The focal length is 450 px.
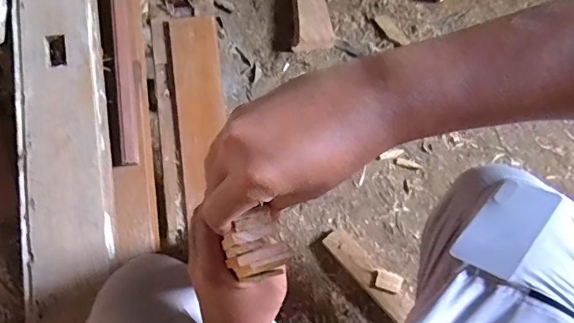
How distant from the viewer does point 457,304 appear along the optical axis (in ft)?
1.72

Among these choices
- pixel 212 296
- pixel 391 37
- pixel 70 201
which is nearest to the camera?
pixel 212 296

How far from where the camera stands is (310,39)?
1101 mm

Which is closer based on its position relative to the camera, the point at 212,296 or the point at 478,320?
the point at 212,296

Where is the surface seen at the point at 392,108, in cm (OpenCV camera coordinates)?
(6.3, -3.2, 27.6)

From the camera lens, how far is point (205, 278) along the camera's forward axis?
41.2cm

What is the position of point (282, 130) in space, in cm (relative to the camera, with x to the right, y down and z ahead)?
(-0.3, -1.9, 27.8)

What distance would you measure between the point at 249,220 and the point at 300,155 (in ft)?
0.28

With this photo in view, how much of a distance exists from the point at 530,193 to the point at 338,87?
427 mm

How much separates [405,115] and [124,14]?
74.3 centimetres

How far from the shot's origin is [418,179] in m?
0.99

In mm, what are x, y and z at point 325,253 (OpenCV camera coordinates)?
(77, 184, 911)

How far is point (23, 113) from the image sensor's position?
723 millimetres

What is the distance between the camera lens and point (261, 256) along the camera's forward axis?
33.0cm

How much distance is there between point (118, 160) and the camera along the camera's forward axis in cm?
79.0

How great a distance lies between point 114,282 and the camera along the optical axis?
0.54 m

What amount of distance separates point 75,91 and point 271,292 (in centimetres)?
52.1

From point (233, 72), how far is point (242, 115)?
2.716ft

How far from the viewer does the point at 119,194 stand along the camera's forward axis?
786 millimetres

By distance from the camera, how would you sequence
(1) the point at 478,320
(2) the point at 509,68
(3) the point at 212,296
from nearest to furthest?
(2) the point at 509,68, (3) the point at 212,296, (1) the point at 478,320

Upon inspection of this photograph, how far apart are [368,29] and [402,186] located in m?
0.43

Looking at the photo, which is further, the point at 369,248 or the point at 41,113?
the point at 369,248

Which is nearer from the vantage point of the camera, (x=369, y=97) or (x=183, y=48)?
(x=369, y=97)
